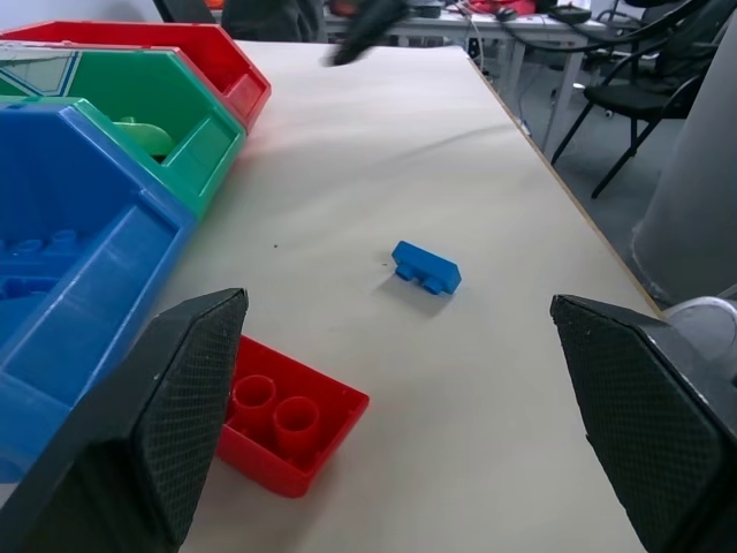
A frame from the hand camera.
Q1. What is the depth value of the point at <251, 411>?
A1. 12.8 centimeters or so.

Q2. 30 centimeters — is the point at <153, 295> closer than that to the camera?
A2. Yes

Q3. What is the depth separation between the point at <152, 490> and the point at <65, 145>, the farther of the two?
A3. Just about 11.7 centimeters.

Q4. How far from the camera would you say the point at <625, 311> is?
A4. 8.5 centimeters.

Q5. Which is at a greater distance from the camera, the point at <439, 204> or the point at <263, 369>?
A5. The point at <439, 204>, by depth.

